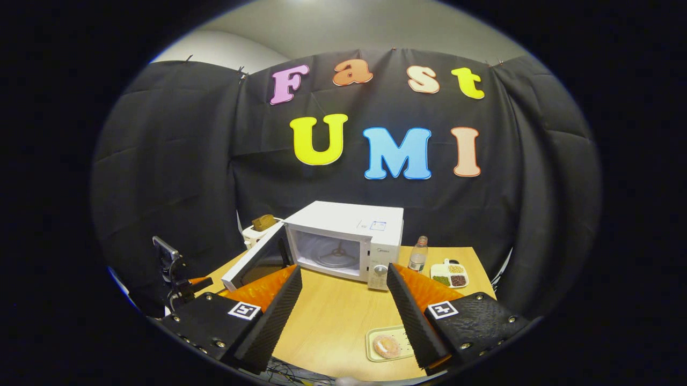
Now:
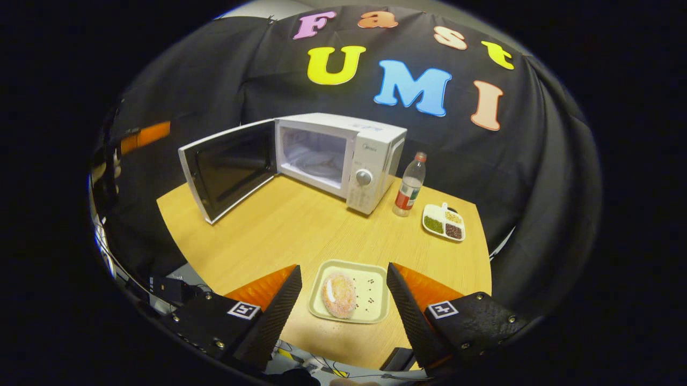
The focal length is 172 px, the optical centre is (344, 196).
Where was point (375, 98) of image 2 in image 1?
[366, 174]
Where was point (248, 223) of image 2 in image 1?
[291, 318]
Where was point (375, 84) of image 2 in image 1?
[363, 158]
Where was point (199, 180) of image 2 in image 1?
hidden
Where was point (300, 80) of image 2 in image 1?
[288, 158]
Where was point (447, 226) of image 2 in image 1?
[452, 278]
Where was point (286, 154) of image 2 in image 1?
[299, 249]
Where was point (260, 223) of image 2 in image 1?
[302, 317]
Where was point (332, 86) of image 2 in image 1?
[322, 166]
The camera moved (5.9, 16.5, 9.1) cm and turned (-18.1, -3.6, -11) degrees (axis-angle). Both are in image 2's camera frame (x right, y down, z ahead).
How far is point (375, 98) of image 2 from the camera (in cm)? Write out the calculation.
Same point in image 1: (366, 174)
Lens distortion: too large to triangulate
Estimated depth ≈ 69.2 cm
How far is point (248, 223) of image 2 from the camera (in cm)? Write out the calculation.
Same point in image 1: (291, 318)
Lens distortion: too large to triangulate
Estimated depth ≈ 40.5 cm
